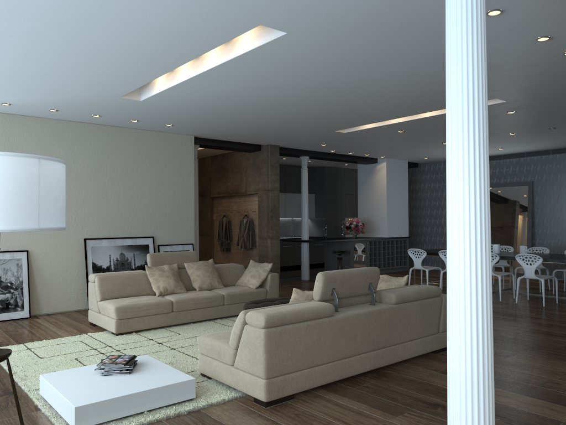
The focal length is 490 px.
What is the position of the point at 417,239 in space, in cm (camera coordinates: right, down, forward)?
(387, 79, 1416)

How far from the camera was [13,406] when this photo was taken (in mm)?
3736

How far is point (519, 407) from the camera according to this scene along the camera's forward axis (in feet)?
12.0

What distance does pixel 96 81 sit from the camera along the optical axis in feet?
18.3

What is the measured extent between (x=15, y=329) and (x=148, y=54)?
414 cm

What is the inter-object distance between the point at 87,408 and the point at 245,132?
247 inches

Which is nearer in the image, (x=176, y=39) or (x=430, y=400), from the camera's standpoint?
(x=430, y=400)

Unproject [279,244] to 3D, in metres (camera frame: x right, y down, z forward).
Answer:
(-0.08, 0.67, 10.41)

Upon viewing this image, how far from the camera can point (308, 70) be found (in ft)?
17.2

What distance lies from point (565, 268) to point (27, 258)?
10910 mm

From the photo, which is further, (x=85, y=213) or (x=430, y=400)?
(x=85, y=213)

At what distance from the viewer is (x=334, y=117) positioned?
764 centimetres

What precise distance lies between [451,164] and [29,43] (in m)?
4.01

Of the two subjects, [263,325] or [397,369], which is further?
[397,369]

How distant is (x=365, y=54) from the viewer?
4737mm

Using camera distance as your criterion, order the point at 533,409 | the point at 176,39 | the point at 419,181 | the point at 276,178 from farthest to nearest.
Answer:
1. the point at 419,181
2. the point at 276,178
3. the point at 176,39
4. the point at 533,409

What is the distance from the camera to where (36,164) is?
2369 mm

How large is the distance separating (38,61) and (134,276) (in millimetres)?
3048

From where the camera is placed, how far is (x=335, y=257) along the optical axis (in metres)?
12.3

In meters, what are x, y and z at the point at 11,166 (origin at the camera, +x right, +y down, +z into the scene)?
(-1.26, -0.21, 2.28)

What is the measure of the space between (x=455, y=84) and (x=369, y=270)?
2.89 m

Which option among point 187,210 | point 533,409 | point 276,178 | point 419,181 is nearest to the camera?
point 533,409

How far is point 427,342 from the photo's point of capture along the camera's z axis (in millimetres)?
4957
